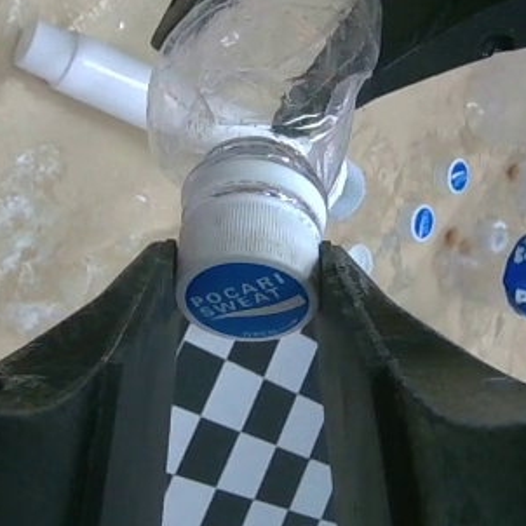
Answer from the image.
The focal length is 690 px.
Which one would leave more free room on a small plate if set down on it, the bottle at <258, 79> or the cap at <253, 215>? Return JSON. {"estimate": "the cap"}
If each had a box made to fit it snugly and you swapped their boxes, which would rattle around loosely, the bottle at <258, 79> or the cap at <253, 215>? Return JSON. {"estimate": "the cap"}
